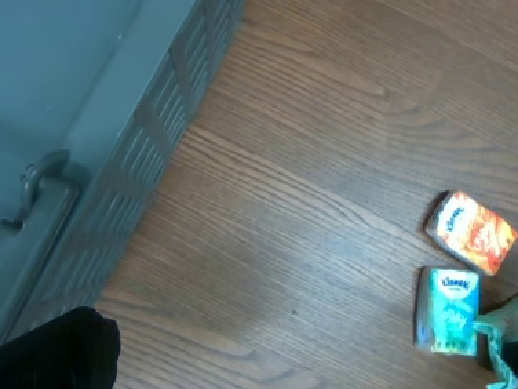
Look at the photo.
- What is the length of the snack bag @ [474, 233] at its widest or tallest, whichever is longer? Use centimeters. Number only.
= 7.7
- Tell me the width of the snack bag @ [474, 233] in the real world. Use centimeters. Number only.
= 5.4
